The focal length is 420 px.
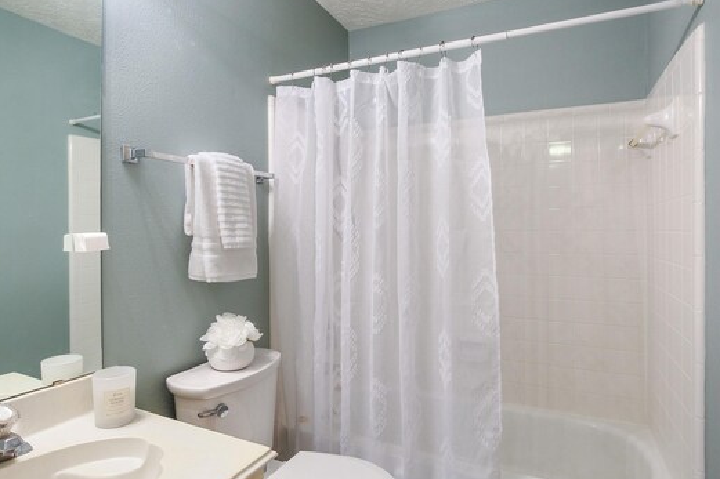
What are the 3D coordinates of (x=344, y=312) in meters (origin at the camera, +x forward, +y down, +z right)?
(1.60, 0.28, -0.06)

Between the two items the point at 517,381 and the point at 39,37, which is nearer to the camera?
the point at 39,37

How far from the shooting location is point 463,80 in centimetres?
149

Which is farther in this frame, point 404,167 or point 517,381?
point 517,381

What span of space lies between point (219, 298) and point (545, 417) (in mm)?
1694

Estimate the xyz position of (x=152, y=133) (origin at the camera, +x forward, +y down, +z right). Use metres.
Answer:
(1.33, -0.33, -0.65)

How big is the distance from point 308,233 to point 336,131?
0.42 metres

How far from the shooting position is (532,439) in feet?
6.94

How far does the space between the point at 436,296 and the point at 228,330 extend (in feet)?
2.38

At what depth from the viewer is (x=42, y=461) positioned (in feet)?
2.84

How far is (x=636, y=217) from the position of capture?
201 cm

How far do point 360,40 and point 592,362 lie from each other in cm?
218

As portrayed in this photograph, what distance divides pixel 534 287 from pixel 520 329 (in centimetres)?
23

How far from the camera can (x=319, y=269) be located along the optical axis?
5.50 feet

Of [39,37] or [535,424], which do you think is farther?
[535,424]

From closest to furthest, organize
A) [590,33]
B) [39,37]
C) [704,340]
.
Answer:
1. [39,37]
2. [704,340]
3. [590,33]

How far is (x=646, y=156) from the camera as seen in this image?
1985mm

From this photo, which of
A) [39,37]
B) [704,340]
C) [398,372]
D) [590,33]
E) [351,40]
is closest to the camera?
[39,37]

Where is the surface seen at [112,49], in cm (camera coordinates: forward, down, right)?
(121, -54, -71)

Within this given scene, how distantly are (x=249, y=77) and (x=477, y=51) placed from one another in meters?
0.91

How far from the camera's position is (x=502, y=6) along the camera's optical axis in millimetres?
2257

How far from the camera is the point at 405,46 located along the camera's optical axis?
2.47 metres

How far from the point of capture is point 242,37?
1.73m
